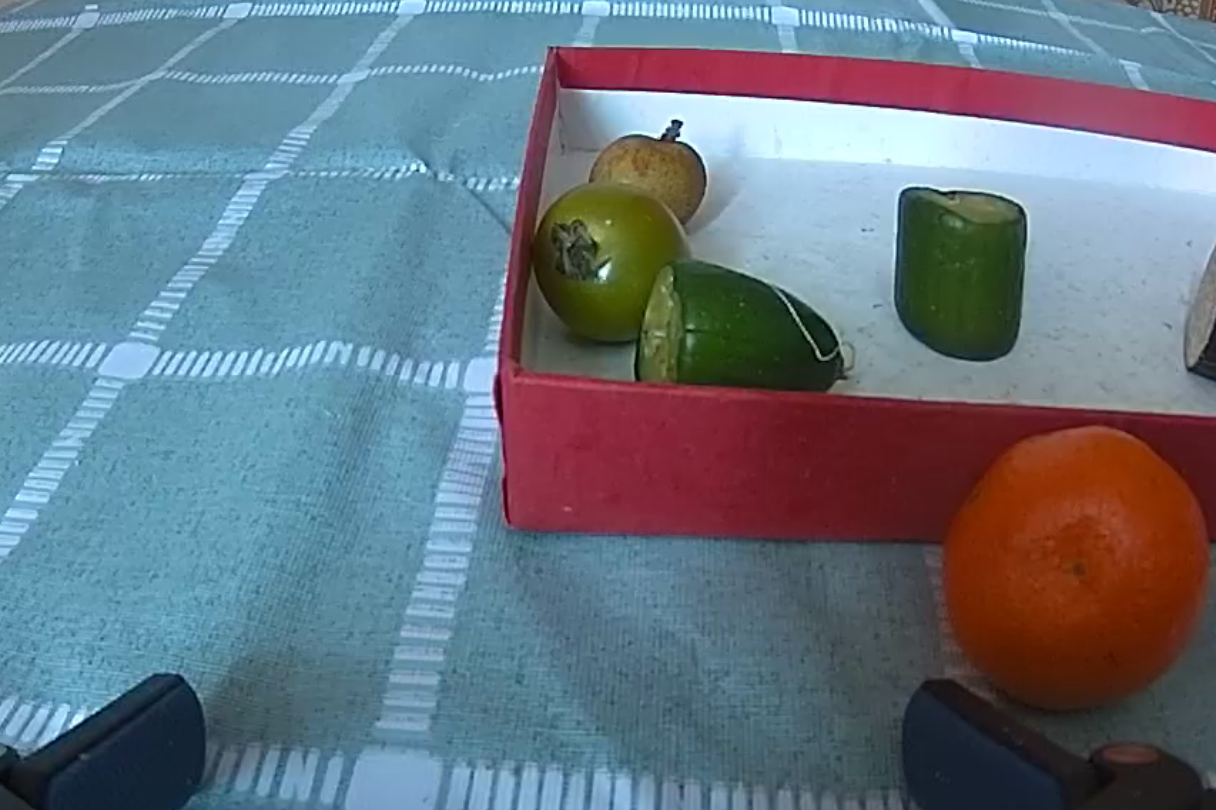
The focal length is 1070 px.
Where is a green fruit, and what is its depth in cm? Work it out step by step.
Location: (602, 241)
Opposite edges: (562, 321), (639, 191)
Span in the image = sqrt((639 - 562)**2 + (321 - 191)**2) = 151 px
Actual span ~ 3.2 cm
Distance from the camera = focal length * actual span / span in the image = 1070 * 3.2 / 151 = 22.7 cm
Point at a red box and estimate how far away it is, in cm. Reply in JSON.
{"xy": [809, 146], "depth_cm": 32.2}
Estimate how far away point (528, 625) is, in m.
0.172
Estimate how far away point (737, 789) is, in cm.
14.6
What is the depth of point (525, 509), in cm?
18.5
